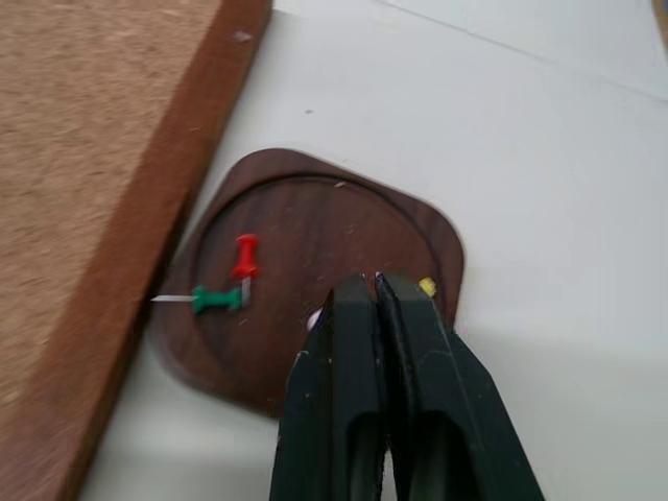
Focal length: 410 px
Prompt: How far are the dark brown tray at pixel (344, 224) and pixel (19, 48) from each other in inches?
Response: 5.1

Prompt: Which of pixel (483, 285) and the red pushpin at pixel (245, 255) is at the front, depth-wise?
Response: red pushpin at pixel (245, 255)

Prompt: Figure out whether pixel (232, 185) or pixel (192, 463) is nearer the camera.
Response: pixel (192, 463)

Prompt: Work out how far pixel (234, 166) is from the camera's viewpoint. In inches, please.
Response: 5.6

